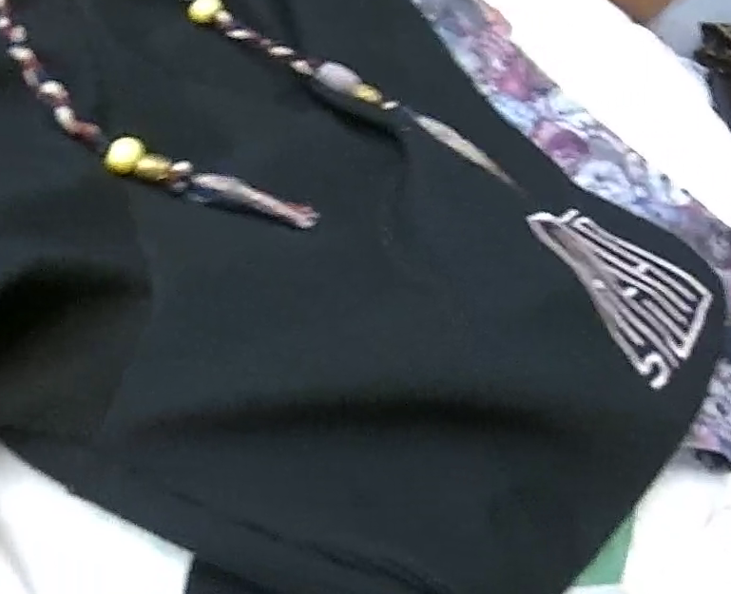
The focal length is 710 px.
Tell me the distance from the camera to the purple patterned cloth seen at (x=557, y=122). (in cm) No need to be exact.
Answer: Looks like 34 centimeters.
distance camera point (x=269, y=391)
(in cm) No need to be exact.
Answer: Roughly 17 centimeters from the viewpoint.
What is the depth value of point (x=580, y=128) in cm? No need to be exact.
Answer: 34 centimeters from the camera.
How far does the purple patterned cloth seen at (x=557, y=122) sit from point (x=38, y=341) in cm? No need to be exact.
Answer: Looks like 28 centimeters.
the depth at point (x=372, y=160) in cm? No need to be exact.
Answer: Roughly 25 centimeters.
